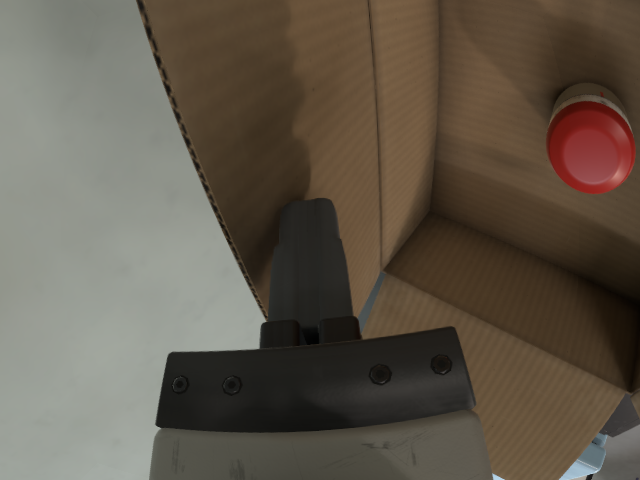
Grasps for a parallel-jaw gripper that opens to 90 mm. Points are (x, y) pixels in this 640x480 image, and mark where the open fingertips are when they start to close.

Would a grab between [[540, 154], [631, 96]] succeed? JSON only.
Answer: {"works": true}

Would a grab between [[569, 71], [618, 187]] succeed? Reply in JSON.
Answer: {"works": true}

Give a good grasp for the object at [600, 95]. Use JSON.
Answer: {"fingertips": [[566, 185], [621, 80]]}

